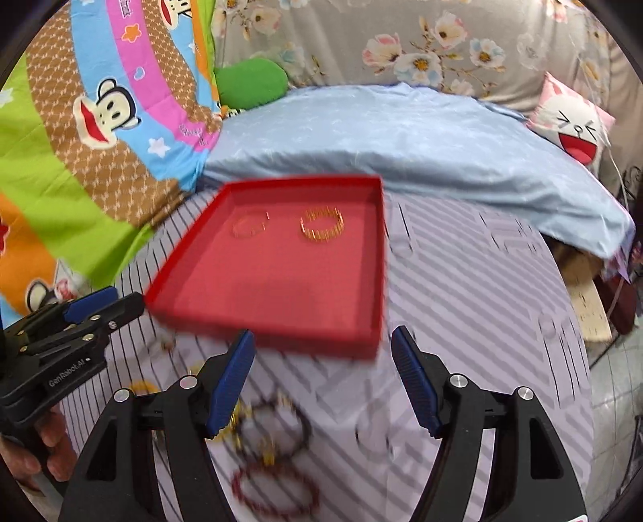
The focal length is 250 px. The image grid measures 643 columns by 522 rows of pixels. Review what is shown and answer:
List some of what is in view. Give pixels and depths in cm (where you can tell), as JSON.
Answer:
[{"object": "red bead bracelet", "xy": [277, 490]}, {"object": "tray", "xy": [281, 337], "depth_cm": 18.3}]

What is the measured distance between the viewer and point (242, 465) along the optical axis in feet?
0.485

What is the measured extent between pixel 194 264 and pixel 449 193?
17.51 inches

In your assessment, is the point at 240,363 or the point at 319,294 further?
the point at 319,294

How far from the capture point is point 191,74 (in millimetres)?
524

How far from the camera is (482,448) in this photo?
0.424ft

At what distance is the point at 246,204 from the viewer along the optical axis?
1.254 feet

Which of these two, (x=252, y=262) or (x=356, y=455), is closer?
(x=356, y=455)

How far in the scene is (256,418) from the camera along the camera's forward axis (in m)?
0.176

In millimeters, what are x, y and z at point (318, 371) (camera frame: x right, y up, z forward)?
(-4, -86, 200)

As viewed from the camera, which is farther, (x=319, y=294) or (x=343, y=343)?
(x=319, y=294)

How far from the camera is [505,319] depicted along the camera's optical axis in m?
0.202

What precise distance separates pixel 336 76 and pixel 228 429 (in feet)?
4.156

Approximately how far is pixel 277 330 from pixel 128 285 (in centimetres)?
29.3

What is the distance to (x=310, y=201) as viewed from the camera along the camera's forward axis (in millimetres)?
363

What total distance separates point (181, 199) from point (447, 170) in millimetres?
541

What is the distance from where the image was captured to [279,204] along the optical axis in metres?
0.374

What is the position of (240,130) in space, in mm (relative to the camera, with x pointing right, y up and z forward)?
(-235, 402, 609)
